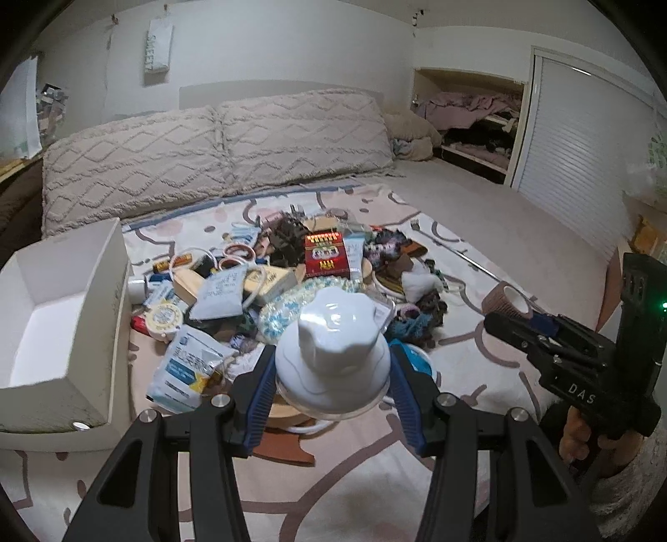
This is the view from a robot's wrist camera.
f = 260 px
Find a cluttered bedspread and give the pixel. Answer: (480,375)
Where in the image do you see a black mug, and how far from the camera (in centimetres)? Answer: I can't tell, because I don't see any black mug.
